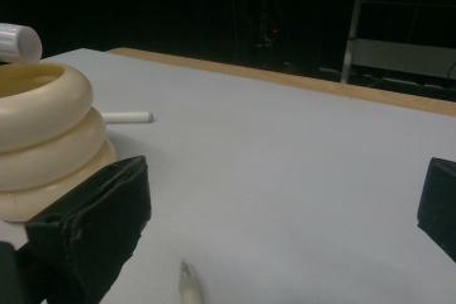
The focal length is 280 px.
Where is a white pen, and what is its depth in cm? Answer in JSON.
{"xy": [189, 285], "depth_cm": 16.3}
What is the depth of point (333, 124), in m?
0.327
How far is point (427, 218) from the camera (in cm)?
8.2
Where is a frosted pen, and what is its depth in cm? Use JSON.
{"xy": [14, 42], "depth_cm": 17.5}
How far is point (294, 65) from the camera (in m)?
2.001
